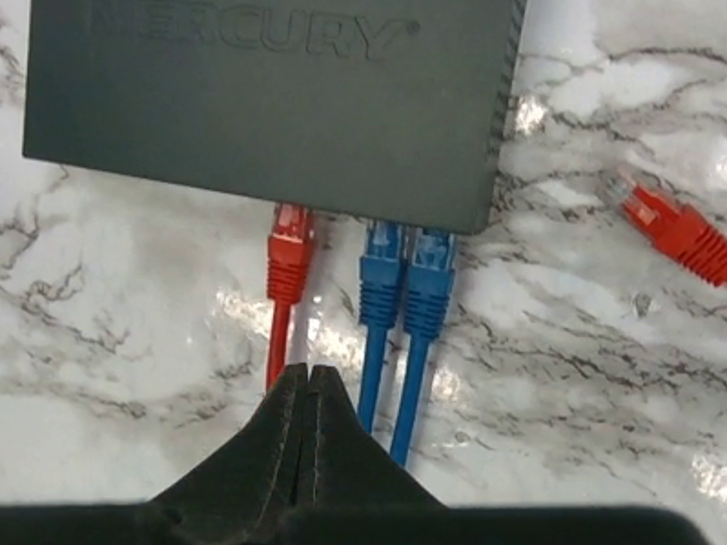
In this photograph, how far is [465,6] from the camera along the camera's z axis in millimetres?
191

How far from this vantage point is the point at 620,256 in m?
0.21

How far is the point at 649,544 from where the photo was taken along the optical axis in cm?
3.3

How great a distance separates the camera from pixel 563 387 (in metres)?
0.22

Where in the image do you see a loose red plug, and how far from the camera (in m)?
(673, 232), 0.197 m

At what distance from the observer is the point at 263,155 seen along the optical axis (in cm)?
21.5

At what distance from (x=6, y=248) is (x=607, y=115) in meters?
0.23

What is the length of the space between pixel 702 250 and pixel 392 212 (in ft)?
0.28

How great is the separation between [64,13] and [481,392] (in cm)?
18.3

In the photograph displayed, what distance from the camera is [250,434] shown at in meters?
0.10

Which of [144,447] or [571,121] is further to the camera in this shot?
[144,447]

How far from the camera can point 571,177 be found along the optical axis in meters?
0.21

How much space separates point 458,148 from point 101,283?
0.493 feet

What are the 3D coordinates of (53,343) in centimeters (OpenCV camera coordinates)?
(-12.4, 2.8, 28.1)

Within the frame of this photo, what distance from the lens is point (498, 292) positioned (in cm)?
22.4

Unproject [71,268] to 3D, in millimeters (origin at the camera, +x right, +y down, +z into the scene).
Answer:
(-113, -1, 273)

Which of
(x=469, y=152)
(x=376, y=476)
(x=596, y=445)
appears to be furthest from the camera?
(x=596, y=445)

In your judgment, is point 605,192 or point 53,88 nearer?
point 605,192
